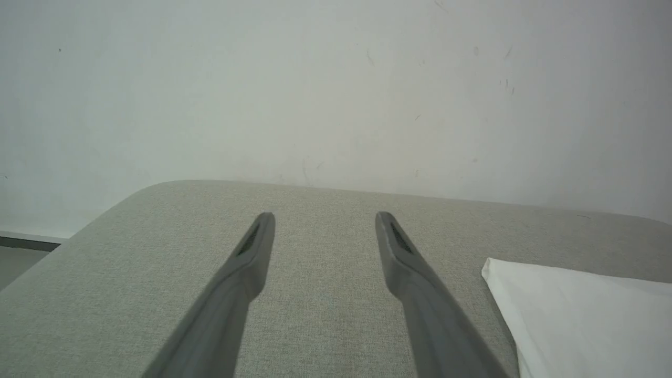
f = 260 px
Point to the wall. It may not be in the frame, in which case answer "absent".

(336,78)

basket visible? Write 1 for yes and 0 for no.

0

